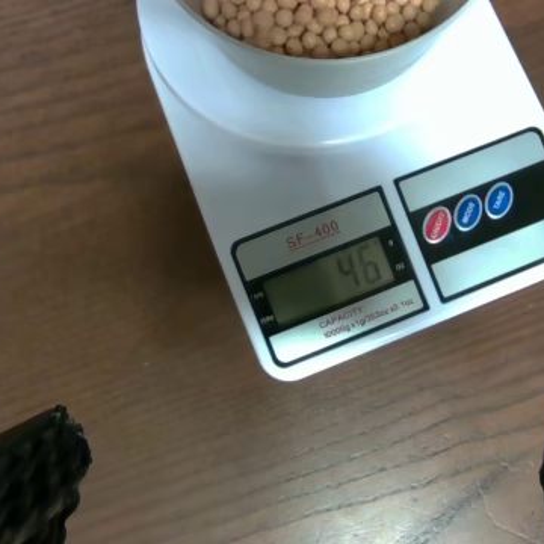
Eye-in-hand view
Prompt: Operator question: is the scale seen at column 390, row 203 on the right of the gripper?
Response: yes

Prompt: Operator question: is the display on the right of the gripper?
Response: yes

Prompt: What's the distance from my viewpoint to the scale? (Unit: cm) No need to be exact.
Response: 21 centimetres

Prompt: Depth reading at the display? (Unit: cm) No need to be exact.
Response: 20 centimetres

